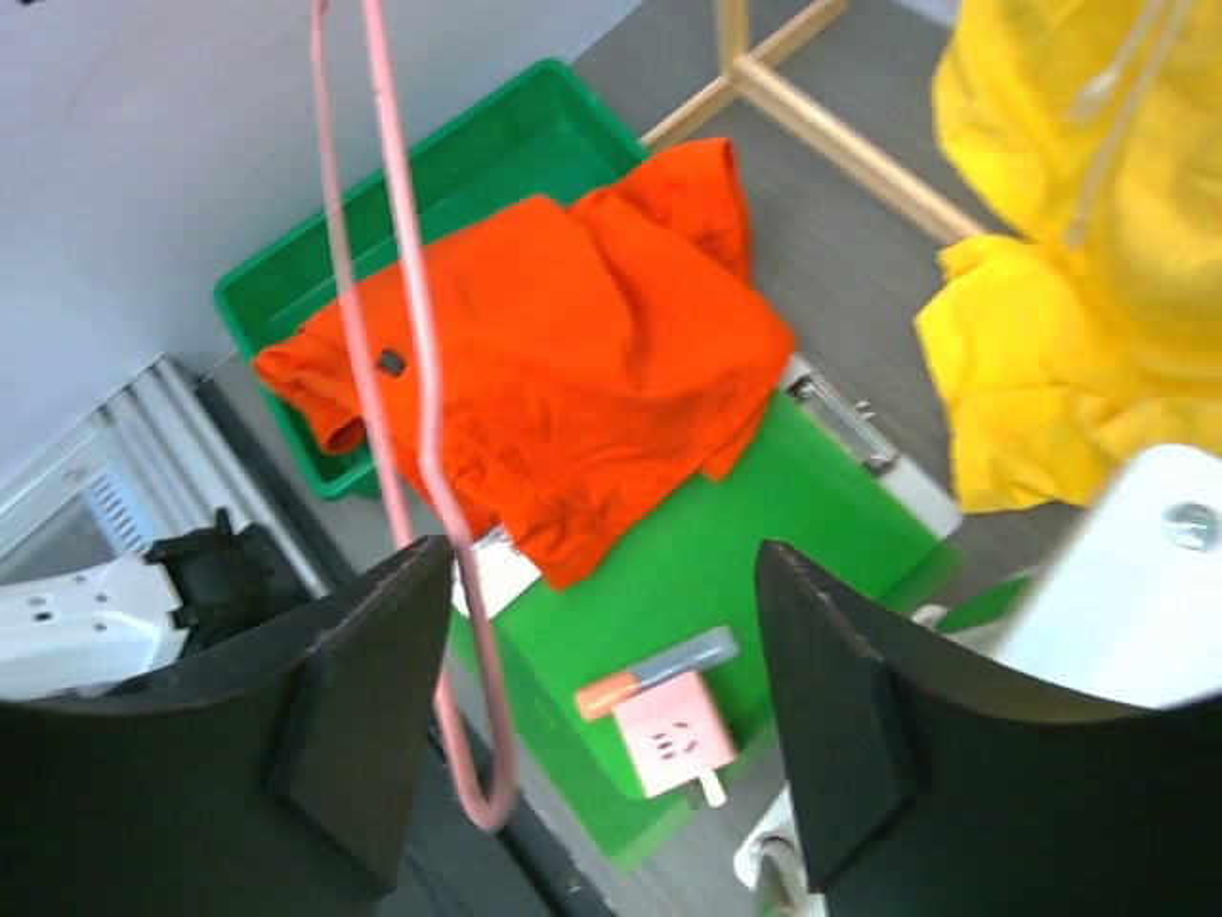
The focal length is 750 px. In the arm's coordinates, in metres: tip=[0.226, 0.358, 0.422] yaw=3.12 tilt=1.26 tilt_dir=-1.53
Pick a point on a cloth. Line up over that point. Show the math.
Cloth: at (613, 348)
Spot straight below the gripper: (716, 694)
Offset right in the image: about -0.054 m
Offset up in the image: about 0.217 m
Image right, in the arm's axes = (cos(yaw), sin(yaw)) = (cos(3.12), sin(3.12)) = (-1.000, 0.022)
Image up, in the arm's axes = (-sin(yaw), cos(yaw)) = (-0.022, -1.000)
Move = offset right * image right + offset up * image up = -0.054 * (-1.000, 0.022) + 0.217 * (-0.022, -1.000) = (0.049, -0.218) m
New position = tip + move = (0.226, 0.358) + (0.049, -0.218) = (0.275, 0.140) m
Length of the move = sqrt(0.049^2 + (-0.218)^2) = 0.223 m
Already lined up (within 0.02 m)? 0.223 >= 0.02, so no
